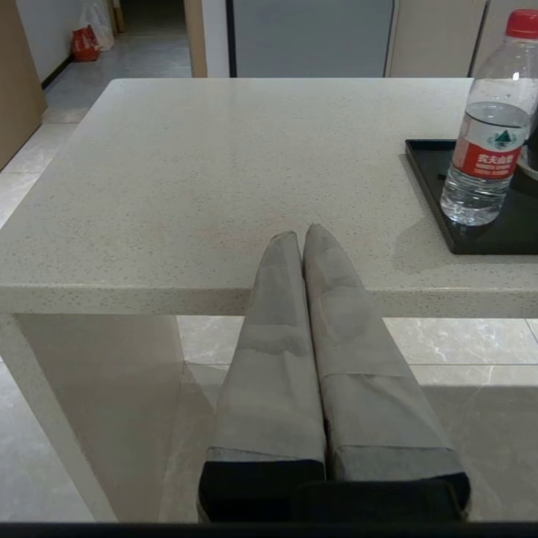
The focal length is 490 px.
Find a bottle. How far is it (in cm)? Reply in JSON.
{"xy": [506, 87], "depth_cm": 45.0}
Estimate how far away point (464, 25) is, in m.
1.960
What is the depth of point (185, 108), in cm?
82.5
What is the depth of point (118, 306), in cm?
48.7
